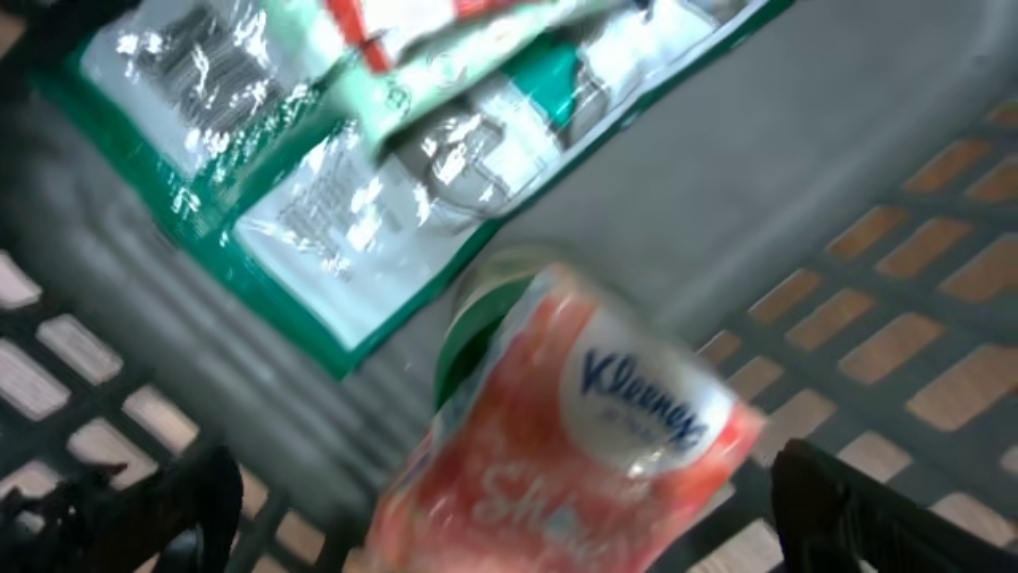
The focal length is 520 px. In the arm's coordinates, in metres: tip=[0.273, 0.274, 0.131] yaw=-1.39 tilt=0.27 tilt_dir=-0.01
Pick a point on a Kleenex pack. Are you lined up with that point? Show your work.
Kleenex pack: at (619, 416)
Going straight down, the gripper lands at: (505, 462)
Gap right in the image ≈ 0.021 m
Gap up in the image ≈ 0.009 m
Image right, in the arm's axes = (cos(yaw), sin(yaw)) = (cos(-1.39), sin(-1.39)) = (0.180, -0.984)
Image up, in the arm's axes = (-sin(yaw), cos(yaw)) = (0.984, 0.180)
Move = gap right · image right + gap up · image up = 0.021 · (0.180, -0.984) + 0.009 · (0.984, 0.180) = (0.013, -0.019) m
New position = tip + move = (0.273, 0.274) + (0.013, -0.019) = (0.286, 0.255) m
Length of the move = √(0.013² + (-0.019)²) = 0.023 m
Lined up (within 0.02 m)? 0.023 ≥ 0.02, so no
